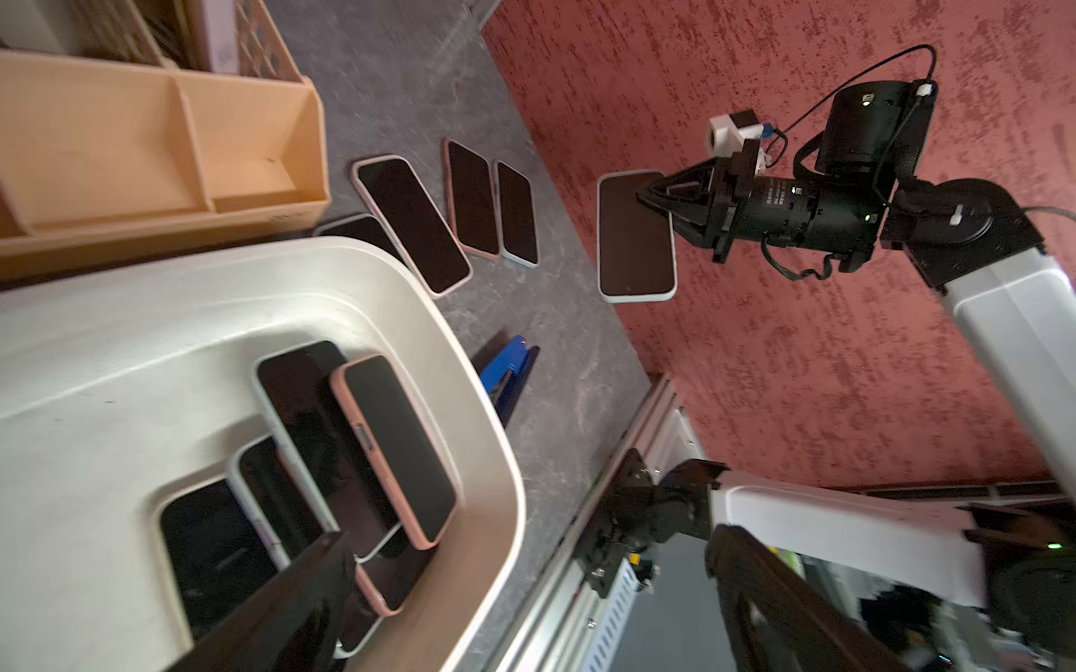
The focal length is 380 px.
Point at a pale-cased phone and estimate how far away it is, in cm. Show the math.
Location: (636, 236)
Opposite edges: (596, 238), (672, 234)
Apparent size = sqrt((672 - 596)^2 + (238 - 234)^2) = 76 px
True size: about 7.5 cm
Depth = focal length * true size / apparent size = 380 * 7.5 / 76 = 37.5 cm
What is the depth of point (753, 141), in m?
0.34
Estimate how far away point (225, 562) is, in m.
0.23
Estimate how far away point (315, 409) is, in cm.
27.2
